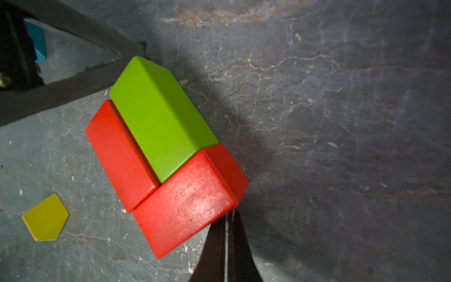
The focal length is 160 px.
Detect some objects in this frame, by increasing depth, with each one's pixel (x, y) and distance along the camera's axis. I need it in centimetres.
1. red block: [211, 184], 7.4 cm
2. green block: [169, 130], 8.0 cm
3. red block: [133, 179], 8.8 cm
4. black metal frame: [88, 81], 9.1 cm
5. yellow block: [45, 221], 15.6 cm

